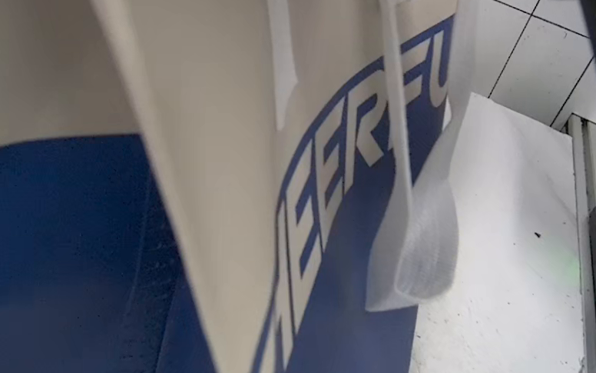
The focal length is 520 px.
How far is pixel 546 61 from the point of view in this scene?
621mm

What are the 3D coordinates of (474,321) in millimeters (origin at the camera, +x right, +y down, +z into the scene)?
(111, 78, 358)

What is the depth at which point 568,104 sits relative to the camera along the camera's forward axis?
0.64 m

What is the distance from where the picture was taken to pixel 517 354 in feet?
1.15

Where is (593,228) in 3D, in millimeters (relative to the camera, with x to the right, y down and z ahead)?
(246, 29, 468)

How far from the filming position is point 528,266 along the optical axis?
417 millimetres

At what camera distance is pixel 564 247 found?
44.7cm

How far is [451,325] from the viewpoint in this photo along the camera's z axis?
1.151 feet

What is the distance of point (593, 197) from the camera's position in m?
0.51

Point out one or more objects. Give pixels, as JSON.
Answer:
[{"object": "white handle", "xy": [412, 124]}]

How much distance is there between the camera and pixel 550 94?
63.9 cm
